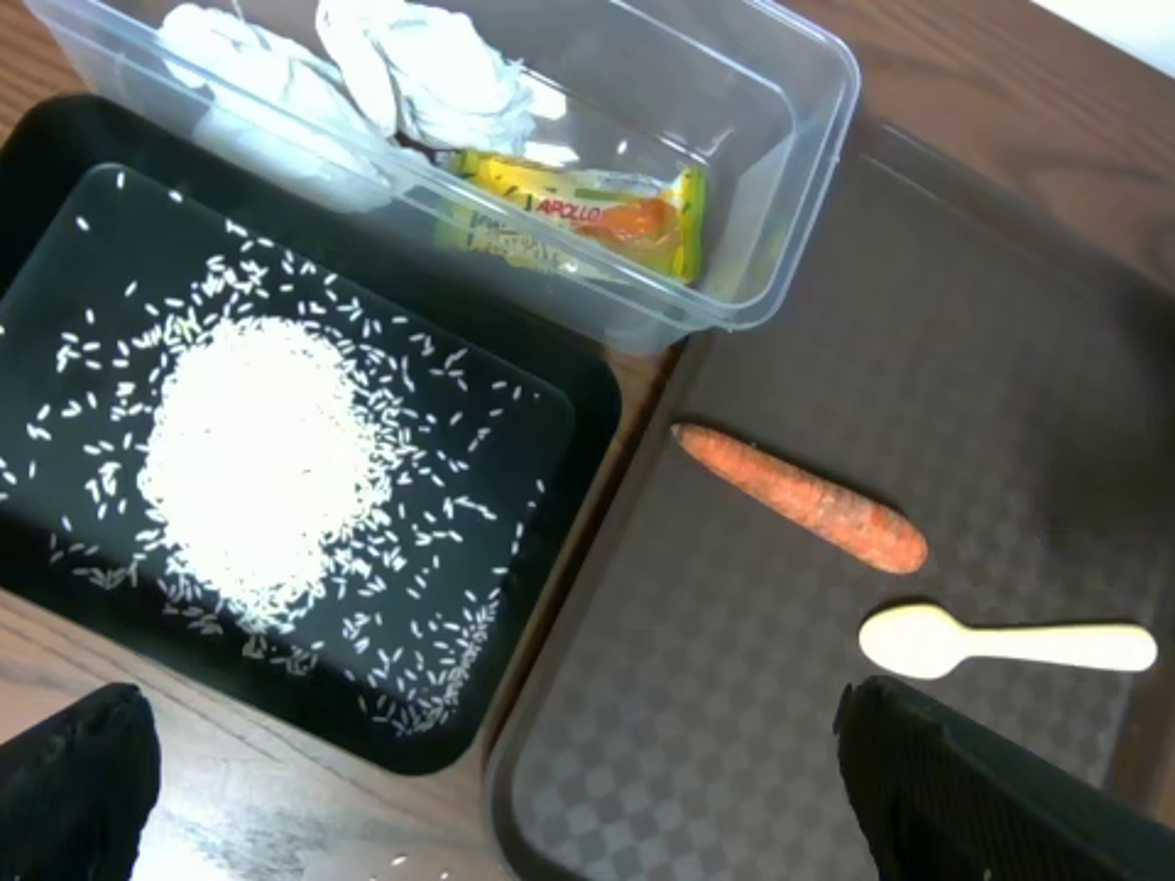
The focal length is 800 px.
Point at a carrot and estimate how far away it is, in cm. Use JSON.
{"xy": [821, 505], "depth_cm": 37.7}
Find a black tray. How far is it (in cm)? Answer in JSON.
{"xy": [104, 204], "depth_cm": 35.2}
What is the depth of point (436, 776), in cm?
34.2
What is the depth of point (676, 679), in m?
0.363
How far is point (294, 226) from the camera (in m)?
0.355
